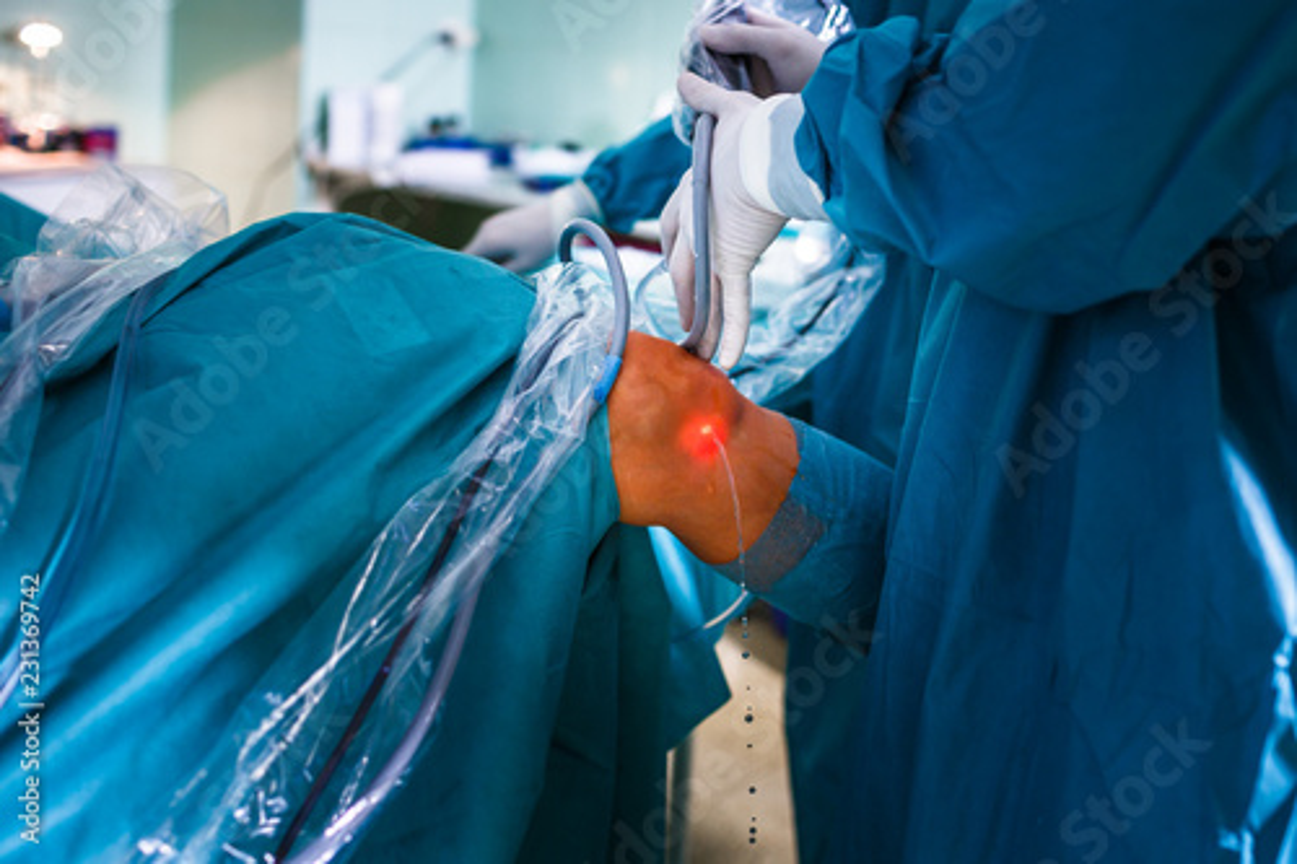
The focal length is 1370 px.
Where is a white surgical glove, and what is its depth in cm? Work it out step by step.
Position in the image: (737, 206)
Opposite edges: (709, 356), (756, 97)
Apparent size = √((756 − 709)² + (356 − 97)²) = 263 px
Physical size ≈ 17.0 cm
Distance from the camera = focal length × physical size ÷ apparent size = 1370 × 17.0 ÷ 263 = 88.6 cm
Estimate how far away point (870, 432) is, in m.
1.051
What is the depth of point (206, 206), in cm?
99.1
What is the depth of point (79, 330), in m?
0.735
